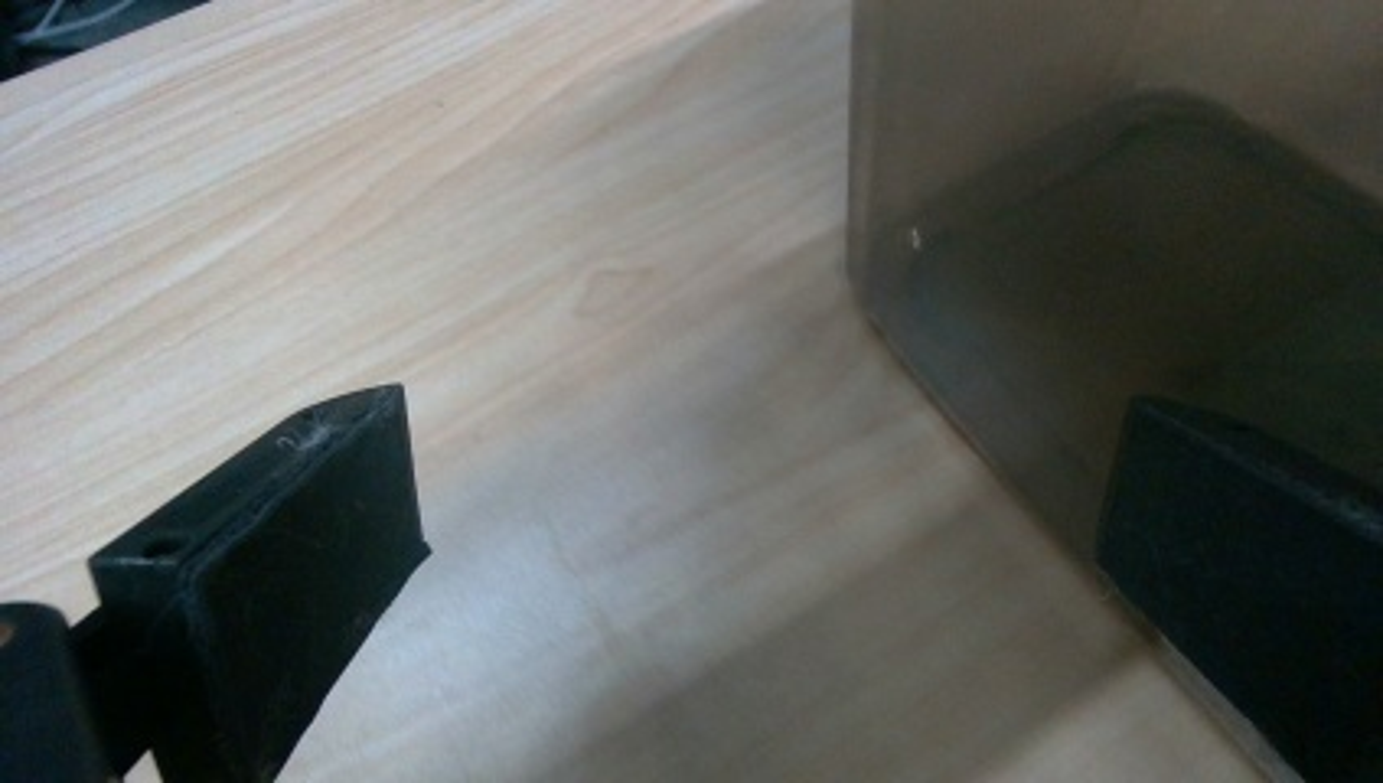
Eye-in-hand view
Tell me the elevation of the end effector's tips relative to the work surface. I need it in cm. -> The tips are 4.1 centimetres up.
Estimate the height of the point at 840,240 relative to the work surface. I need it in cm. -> Its height is 0.0 centimetres.
